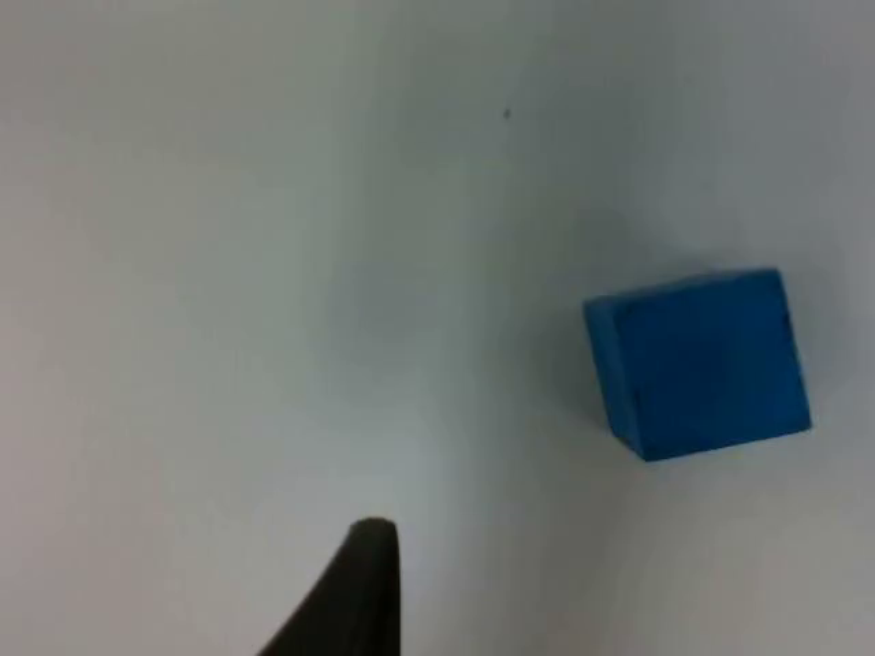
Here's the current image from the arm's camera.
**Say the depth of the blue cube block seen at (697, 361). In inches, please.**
Depth: 9.4 in.

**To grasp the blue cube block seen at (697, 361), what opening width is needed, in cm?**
6.0 cm, roughly.

